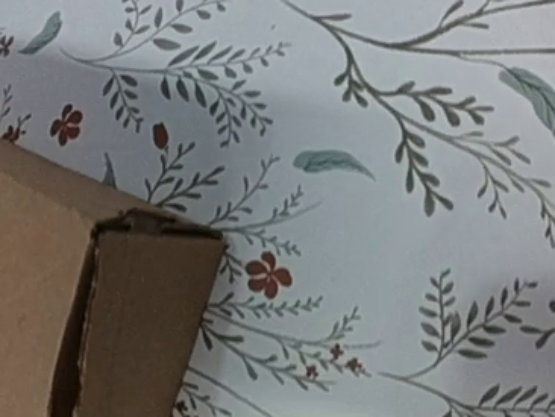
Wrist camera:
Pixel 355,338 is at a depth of 0.15 metres.
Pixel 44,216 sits 0.11 metres from the camera.
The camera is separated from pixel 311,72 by 0.16 metres.
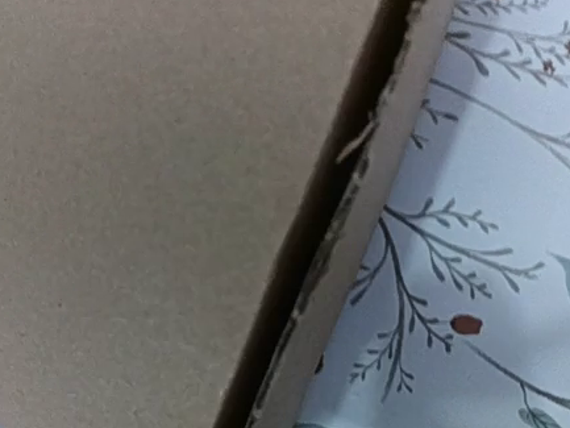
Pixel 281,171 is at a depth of 0.08 metres.
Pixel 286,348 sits 0.08 metres from the camera.
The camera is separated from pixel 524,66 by 0.11 metres.
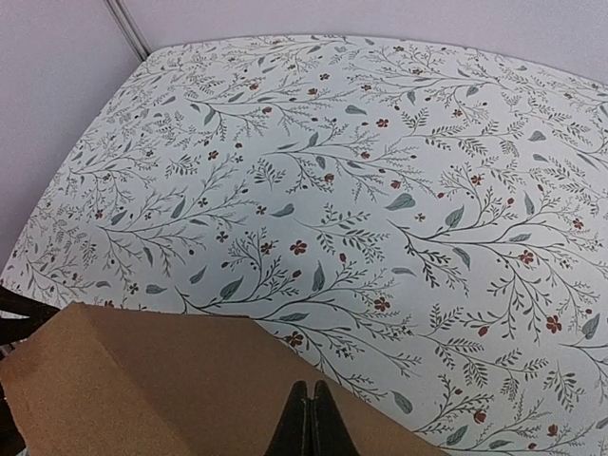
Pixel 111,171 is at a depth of 0.48 metres.
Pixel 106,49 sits 0.61 metres from the camera.
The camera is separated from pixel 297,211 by 0.36 metres.
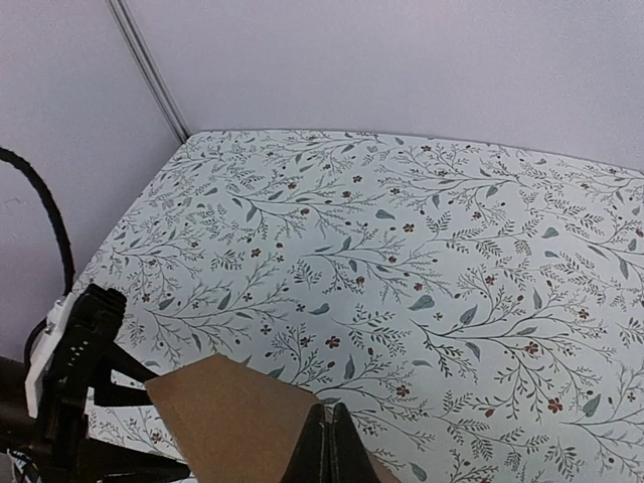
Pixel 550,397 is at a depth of 0.30 metres.
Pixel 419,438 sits 0.31 metres from the camera.
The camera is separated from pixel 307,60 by 0.59 metres.
